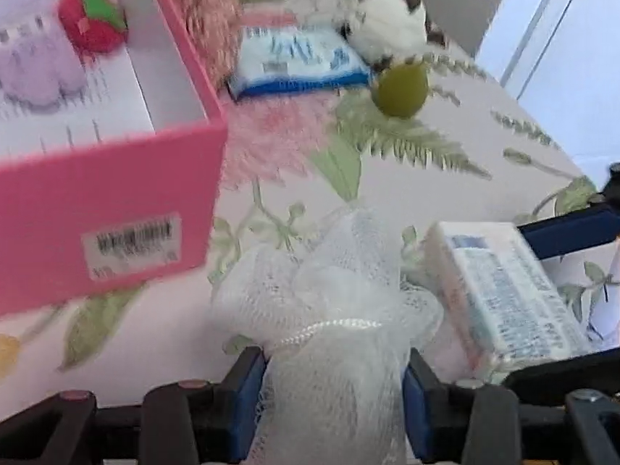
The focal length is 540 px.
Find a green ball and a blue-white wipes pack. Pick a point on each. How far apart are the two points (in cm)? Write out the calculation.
Green ball: at (401, 89), depth ≈ 42.1 cm
Blue-white wipes pack: at (285, 59), depth ≈ 42.0 cm
Difference in the image plane ≈ 9.7 cm
Depth difference = 42.1 − 42.0 = 0.1 cm
Distance = √(difference in the image plane² + depth difference²) = √(9.7² + 0.1²) = 9.7 cm
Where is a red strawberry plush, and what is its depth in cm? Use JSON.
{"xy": [92, 20], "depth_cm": 37.0}
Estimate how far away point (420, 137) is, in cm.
42.6
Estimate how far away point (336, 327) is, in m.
0.14
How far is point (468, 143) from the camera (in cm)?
43.8
